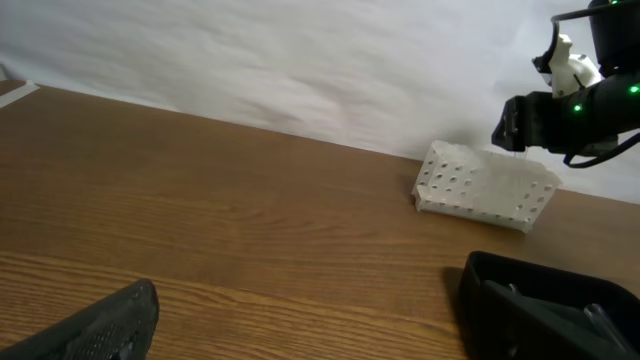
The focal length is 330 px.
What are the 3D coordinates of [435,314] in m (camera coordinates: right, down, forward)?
(0.123, 0.134, 0.323)

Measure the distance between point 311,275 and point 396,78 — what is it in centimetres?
39.6

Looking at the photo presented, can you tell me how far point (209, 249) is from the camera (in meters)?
0.34

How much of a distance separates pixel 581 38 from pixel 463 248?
418mm

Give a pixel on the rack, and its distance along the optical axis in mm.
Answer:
(482,185), 460 mm

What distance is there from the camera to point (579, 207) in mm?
607

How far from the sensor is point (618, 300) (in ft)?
1.14

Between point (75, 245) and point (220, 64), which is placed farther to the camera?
point (220, 64)

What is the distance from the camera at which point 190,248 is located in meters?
0.34

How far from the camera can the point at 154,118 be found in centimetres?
58.3

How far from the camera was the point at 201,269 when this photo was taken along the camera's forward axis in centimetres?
31.6

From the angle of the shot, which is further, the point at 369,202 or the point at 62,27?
the point at 62,27

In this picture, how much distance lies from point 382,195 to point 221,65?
1.189 feet

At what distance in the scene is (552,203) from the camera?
0.60m

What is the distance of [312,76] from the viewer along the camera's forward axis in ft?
1.90

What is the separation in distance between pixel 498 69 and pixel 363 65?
0.23 meters

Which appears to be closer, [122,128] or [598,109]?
[598,109]

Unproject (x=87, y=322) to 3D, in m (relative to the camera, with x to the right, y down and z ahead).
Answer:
(-0.050, 0.032, 0.071)
